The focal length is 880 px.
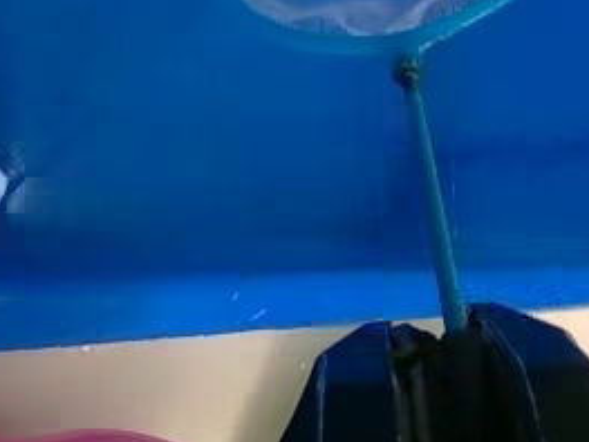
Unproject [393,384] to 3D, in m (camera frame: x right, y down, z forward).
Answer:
(0.008, 0.014, 0.072)

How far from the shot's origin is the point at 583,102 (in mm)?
213

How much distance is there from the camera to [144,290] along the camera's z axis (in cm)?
14.1

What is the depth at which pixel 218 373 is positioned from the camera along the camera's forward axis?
21.9 cm

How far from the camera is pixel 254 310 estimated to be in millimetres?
155

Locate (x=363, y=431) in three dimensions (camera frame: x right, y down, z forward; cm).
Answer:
(0.5, 1.6, 6.6)

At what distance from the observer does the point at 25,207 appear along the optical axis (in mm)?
190

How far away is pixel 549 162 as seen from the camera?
0.723 ft

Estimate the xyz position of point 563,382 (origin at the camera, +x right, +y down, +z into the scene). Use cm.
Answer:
(2.2, 1.3, 6.8)

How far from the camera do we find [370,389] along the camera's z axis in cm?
7.1

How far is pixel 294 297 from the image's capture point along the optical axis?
162 millimetres

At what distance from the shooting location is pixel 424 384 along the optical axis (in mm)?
76
